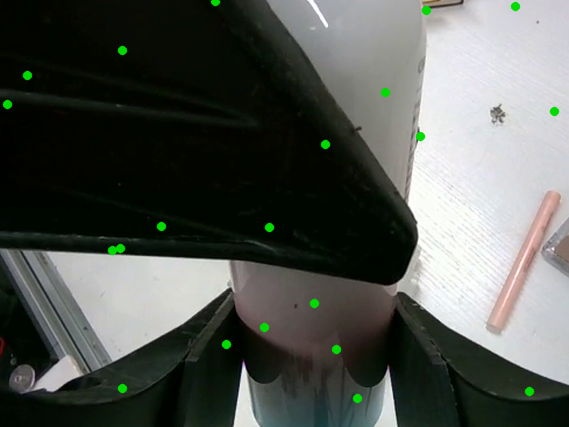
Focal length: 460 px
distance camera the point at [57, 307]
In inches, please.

19.4

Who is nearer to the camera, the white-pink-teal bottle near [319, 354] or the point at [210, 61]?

point at [210, 61]

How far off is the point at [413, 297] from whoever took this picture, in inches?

15.3

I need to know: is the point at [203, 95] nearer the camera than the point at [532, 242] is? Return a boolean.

true

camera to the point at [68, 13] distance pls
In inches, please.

2.5

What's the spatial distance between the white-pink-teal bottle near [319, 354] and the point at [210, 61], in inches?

2.9

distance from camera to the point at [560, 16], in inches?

17.8

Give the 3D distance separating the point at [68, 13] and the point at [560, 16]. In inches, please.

20.7

